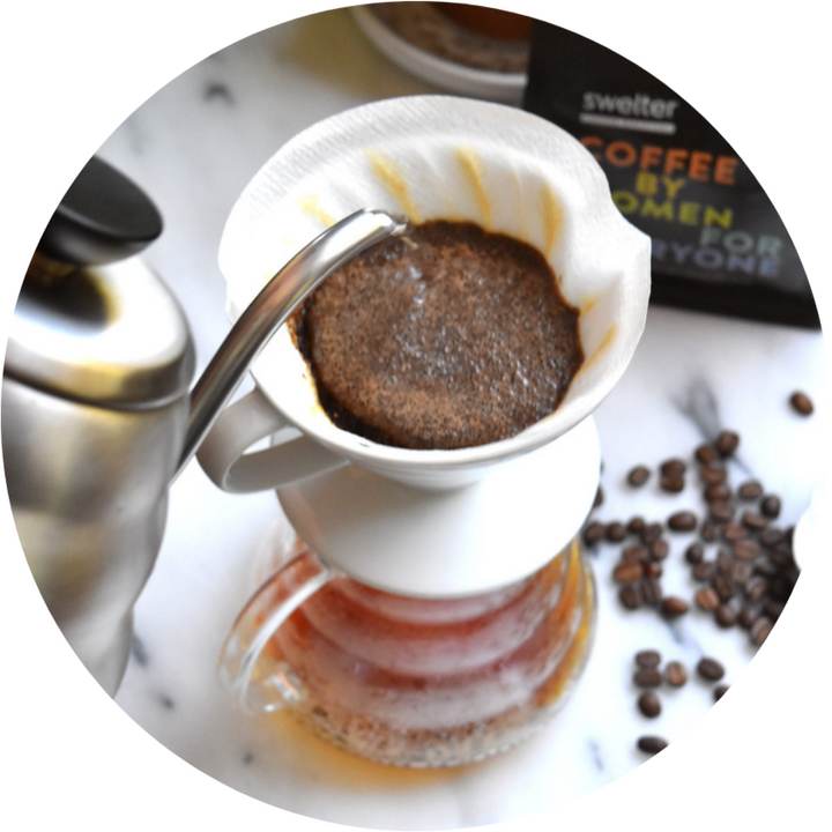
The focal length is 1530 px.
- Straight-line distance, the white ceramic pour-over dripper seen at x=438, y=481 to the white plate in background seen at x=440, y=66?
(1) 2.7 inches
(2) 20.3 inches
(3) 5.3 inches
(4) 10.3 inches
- 4
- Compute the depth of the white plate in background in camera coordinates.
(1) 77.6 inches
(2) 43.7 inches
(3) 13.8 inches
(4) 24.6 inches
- 4
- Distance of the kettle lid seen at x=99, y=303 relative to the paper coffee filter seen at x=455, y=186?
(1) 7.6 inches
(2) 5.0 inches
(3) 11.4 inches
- 2
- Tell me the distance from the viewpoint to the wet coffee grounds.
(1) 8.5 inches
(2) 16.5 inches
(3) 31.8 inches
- 2
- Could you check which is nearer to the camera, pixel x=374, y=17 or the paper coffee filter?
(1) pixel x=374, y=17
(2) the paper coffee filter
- 2
